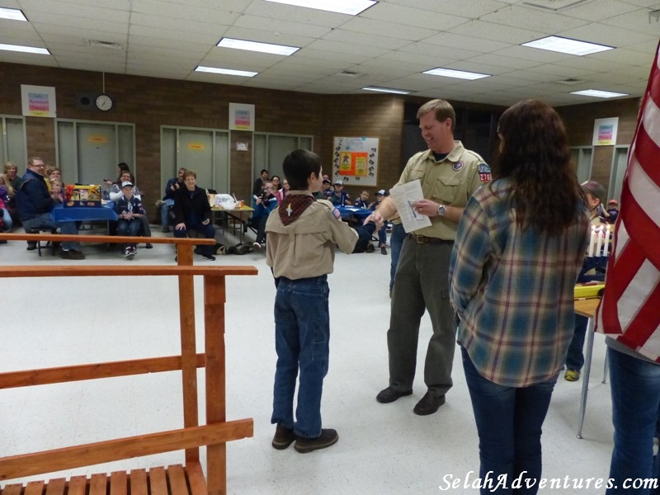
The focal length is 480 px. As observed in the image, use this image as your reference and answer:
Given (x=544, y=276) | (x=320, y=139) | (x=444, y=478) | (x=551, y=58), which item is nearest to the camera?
(x=544, y=276)

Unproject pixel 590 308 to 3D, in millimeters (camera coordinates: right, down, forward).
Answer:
(1176, 274, 2160)

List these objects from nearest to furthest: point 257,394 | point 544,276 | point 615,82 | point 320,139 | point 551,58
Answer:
1. point 544,276
2. point 257,394
3. point 551,58
4. point 615,82
5. point 320,139

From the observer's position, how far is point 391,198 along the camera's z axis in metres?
2.49

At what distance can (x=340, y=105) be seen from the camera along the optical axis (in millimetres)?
10766

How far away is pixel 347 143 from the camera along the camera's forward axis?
1077 cm

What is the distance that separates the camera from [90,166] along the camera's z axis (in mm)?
9539

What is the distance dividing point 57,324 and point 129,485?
256 centimetres

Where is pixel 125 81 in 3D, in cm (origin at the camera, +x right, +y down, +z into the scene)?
(-398, -324, 931)

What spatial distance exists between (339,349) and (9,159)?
846 centimetres

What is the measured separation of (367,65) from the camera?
7746 millimetres

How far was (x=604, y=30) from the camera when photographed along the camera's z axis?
17.9ft

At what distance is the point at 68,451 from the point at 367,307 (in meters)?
3.39

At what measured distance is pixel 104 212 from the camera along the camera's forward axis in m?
6.55

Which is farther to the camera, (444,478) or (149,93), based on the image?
(149,93)

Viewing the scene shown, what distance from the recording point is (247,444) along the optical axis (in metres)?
2.26

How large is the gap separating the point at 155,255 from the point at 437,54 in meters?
4.94

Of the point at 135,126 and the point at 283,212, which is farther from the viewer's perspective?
the point at 135,126

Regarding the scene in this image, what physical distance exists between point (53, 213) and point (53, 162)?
11.5ft

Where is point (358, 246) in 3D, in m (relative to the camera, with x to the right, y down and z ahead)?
(0.42, -0.02, 7.08)

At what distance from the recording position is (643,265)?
1204 mm

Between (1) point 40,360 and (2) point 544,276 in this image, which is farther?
(1) point 40,360

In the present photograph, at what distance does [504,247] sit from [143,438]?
49.8 inches
